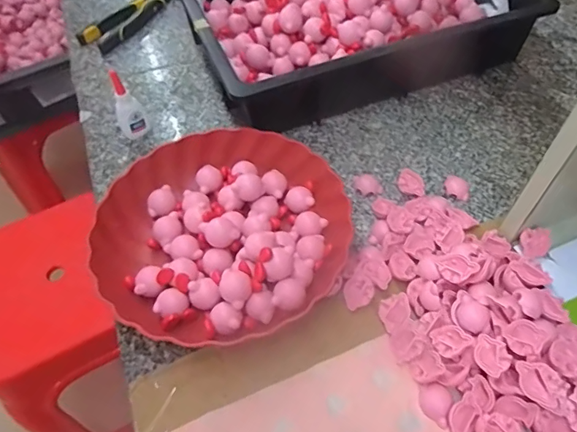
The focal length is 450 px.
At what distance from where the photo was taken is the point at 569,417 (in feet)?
1.108

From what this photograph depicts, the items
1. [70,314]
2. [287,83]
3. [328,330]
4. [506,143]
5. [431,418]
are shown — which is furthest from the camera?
[70,314]

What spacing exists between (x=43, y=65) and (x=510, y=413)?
91.4 centimetres

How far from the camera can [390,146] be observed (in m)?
0.550

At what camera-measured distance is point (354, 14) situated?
56.9cm

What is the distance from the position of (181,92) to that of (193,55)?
0.245ft

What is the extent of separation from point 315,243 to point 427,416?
186 millimetres

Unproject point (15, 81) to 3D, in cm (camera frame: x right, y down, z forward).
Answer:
(-48.0, -23.8, 85.7)

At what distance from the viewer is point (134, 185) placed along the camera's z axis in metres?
0.483

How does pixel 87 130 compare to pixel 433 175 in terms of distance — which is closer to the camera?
pixel 433 175

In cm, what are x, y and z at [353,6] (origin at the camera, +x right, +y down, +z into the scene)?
(8.4, -26.5, 56.8)

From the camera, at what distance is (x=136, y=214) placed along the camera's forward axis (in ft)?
1.573

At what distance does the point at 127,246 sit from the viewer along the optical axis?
46.2cm

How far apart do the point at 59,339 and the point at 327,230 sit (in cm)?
46.8

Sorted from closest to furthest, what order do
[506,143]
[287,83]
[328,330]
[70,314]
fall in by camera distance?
[328,330], [287,83], [506,143], [70,314]

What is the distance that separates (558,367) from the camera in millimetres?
339

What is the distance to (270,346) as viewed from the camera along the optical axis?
413mm

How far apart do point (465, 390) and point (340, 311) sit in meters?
0.127

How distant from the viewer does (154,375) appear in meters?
0.406

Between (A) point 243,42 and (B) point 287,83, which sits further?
(A) point 243,42

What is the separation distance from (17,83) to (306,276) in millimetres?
720

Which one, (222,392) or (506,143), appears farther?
(506,143)

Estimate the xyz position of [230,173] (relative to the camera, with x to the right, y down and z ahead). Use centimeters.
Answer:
(-6.2, -4.7, 51.1)
